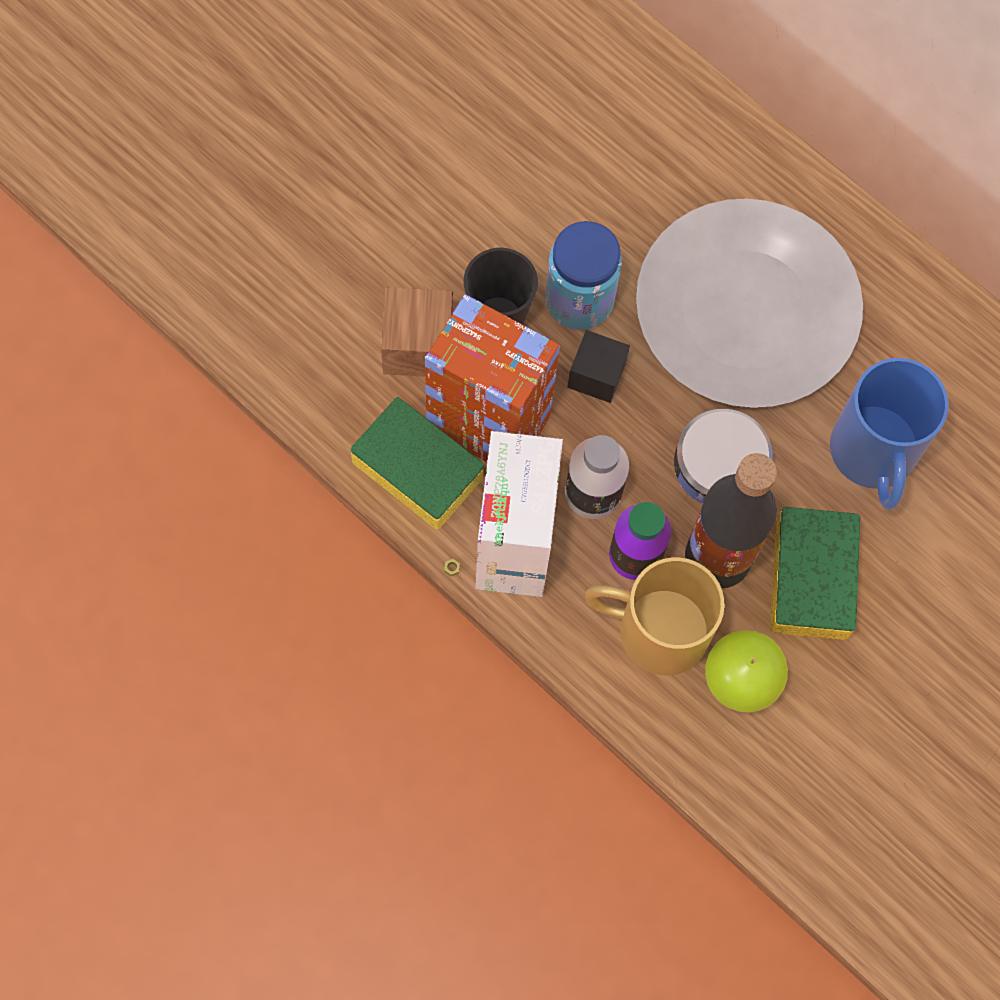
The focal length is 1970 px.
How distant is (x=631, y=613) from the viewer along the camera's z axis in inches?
64.17

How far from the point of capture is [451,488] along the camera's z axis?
67.80 inches

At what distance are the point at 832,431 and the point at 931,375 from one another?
0.126m

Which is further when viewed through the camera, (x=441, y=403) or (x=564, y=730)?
(x=564, y=730)

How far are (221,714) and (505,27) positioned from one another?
41.72 inches

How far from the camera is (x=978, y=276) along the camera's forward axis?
205.9 cm

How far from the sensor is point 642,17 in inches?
75.47

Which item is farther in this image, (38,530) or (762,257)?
(38,530)

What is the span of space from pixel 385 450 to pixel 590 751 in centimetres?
94.3

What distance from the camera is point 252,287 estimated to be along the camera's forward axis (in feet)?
5.961

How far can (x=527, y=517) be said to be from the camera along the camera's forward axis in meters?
1.597

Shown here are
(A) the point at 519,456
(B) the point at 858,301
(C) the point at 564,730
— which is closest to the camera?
(A) the point at 519,456

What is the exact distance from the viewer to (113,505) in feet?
8.724

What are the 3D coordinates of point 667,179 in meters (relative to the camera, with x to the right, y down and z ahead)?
(0.158, -0.303, 1.863)

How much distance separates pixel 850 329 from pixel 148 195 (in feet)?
2.178

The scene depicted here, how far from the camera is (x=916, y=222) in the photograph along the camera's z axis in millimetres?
2071

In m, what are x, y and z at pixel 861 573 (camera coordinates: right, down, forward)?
(0.321, 0.065, 1.746)

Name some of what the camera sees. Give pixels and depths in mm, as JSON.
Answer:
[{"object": "cube", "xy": [412, 327], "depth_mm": 1744}, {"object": "bottle", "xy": [639, 539], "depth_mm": 1657}]
